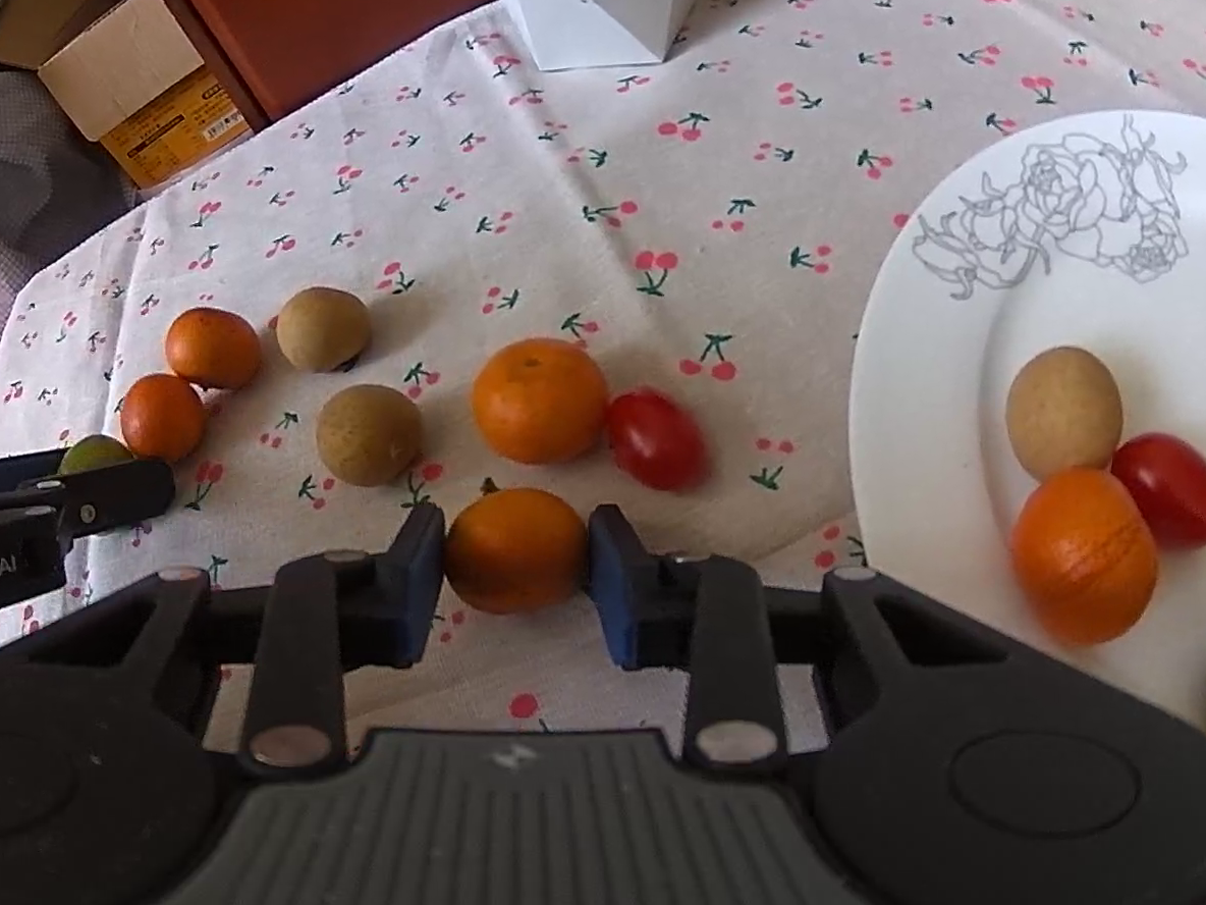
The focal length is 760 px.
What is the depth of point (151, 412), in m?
0.216
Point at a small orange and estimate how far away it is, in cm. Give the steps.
Location: (515, 548)
Endpoints: (515, 488), (515, 614)
Size in pixels = 614 - 488 = 126 px
Real size ~ 2.3 cm
Distance from the camera = focal length * real size / size in pixels = 760 * 2.3 / 126 = 13.9 cm
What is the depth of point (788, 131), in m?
0.232
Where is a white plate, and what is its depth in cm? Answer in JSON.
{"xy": [1135, 210], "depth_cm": 15.4}
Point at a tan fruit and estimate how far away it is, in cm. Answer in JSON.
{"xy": [1063, 411], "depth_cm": 11.9}
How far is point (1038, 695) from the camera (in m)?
0.054
